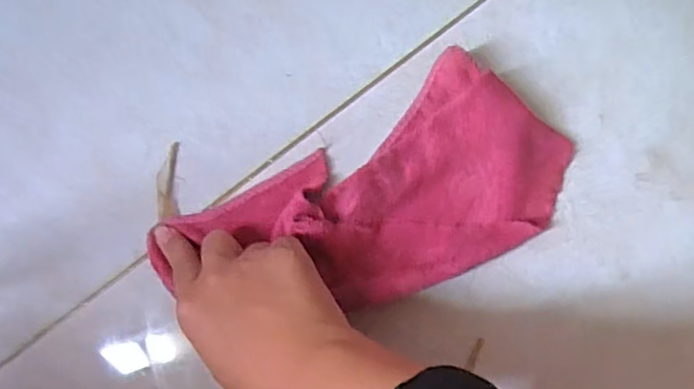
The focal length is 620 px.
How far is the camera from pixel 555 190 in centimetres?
36.1

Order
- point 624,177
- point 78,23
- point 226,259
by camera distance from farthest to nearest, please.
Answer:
1. point 78,23
2. point 624,177
3. point 226,259

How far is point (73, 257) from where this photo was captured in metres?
0.385

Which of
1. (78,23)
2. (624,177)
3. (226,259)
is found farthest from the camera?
(78,23)

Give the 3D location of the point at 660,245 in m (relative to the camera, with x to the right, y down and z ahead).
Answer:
(0.178, 0.029, 0.352)

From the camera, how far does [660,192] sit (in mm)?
356

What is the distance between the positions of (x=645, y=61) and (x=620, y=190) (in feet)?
0.256

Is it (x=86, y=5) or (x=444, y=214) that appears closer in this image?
(x=444, y=214)

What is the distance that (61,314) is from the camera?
15.15 inches

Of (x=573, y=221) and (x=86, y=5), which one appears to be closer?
(x=573, y=221)

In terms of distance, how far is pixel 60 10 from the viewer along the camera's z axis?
40.6 cm

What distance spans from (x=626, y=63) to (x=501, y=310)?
16.3 cm

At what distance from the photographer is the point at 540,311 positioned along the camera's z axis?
353 mm

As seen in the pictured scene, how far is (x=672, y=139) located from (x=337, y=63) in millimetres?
203

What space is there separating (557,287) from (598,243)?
35 mm

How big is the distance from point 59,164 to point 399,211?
8.33 inches

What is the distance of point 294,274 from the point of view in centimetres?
30.5

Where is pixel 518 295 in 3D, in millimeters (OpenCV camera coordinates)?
(99, 58, 356)

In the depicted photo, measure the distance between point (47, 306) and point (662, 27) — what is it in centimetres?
41.1

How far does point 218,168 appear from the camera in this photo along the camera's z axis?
0.388m

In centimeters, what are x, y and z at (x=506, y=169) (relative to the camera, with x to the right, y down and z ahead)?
(9.1, -1.4, 35.5)

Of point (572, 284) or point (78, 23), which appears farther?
point (78, 23)

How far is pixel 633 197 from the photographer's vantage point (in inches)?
14.08
